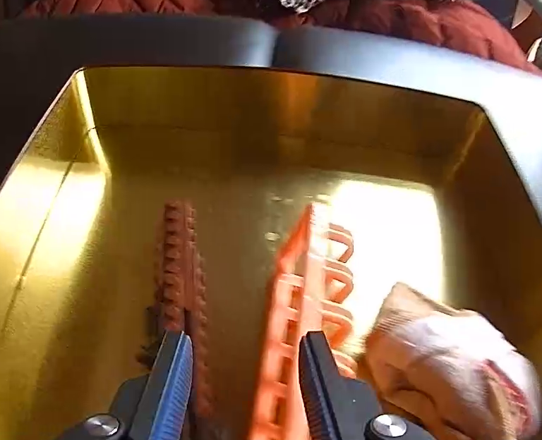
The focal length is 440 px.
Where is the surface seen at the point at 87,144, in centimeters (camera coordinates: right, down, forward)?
(-12.4, -5.2, 27.5)

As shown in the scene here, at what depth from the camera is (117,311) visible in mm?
202

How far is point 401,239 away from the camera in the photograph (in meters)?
0.247

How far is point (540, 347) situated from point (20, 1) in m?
1.228

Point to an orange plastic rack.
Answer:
(289,335)

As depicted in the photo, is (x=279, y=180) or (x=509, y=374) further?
(x=279, y=180)

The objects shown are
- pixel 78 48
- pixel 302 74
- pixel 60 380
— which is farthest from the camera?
pixel 78 48

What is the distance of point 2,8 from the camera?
3.118ft

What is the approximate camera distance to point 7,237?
0.187 metres

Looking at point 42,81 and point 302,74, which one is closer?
point 302,74

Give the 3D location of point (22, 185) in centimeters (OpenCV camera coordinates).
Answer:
(-12.9, -1.8, 19.8)

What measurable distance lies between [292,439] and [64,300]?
0.455 ft

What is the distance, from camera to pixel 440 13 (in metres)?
0.576

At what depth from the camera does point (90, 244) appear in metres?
0.225

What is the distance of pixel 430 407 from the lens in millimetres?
154

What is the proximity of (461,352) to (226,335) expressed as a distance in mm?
106

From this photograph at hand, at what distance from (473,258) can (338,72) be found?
0.695ft

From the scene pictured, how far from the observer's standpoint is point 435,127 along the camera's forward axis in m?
0.277

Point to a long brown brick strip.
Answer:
[180,272]
